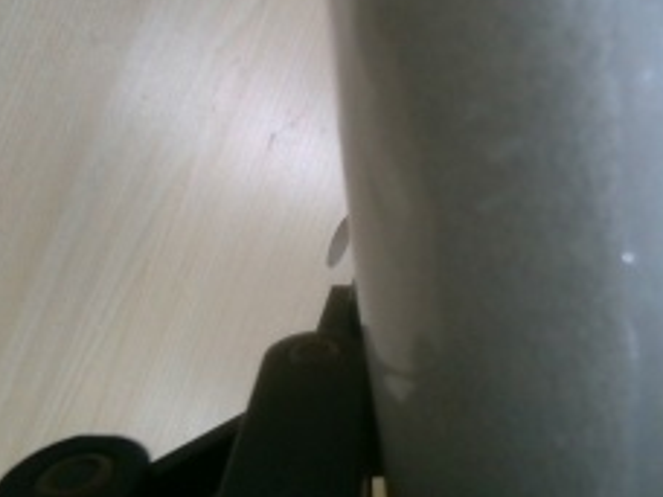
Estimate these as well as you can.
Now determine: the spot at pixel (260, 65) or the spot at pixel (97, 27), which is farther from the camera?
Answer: the spot at pixel (260, 65)
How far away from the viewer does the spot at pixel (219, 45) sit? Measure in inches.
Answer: 11.7 inches
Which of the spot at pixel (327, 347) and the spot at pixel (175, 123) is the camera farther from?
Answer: the spot at pixel (175, 123)
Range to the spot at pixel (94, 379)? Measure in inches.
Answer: 12.3 inches
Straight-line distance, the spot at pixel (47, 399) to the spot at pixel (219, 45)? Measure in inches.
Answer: 6.7 inches
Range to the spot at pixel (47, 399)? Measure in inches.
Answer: 11.4 inches
